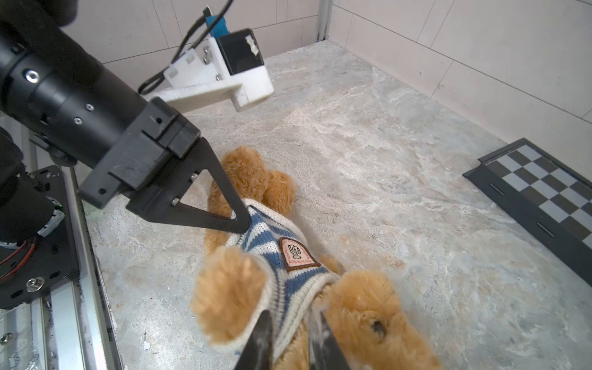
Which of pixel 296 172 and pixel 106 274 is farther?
pixel 296 172

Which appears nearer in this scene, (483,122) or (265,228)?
(265,228)

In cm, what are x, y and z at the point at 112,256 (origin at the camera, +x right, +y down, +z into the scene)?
(-24.1, 8.8, 26.3)

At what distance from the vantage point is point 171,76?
15.6 centimetres

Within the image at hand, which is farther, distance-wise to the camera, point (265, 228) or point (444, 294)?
point (444, 294)

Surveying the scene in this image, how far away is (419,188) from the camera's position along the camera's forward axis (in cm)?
37.2

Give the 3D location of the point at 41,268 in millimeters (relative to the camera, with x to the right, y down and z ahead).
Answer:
(-306, 93, 235)

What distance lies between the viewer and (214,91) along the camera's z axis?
158 millimetres

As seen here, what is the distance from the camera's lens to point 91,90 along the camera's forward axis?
12.1 centimetres

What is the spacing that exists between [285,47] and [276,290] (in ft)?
2.460

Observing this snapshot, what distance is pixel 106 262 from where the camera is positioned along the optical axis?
0.258 meters

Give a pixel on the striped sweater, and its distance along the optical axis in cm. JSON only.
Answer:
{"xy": [267, 238], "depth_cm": 16.8}

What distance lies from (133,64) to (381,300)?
0.648 metres

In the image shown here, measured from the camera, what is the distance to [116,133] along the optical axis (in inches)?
4.93

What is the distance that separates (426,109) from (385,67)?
20.1 cm

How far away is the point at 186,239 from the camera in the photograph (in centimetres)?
28.5

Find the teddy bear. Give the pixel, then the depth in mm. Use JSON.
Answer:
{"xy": [366, 297], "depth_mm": 138}

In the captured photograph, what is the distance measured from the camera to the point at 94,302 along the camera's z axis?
22.9 cm

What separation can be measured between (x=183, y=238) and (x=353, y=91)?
48.1cm
